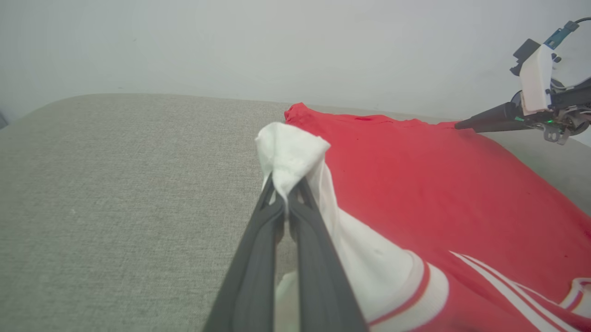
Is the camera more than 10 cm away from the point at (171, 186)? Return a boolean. True
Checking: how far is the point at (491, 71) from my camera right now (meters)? 0.56 m.
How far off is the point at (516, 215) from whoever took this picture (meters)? 0.23 m.
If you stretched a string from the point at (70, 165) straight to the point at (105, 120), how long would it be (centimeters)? 10 cm.
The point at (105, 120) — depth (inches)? 11 in.
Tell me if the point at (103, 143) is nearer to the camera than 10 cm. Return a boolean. False
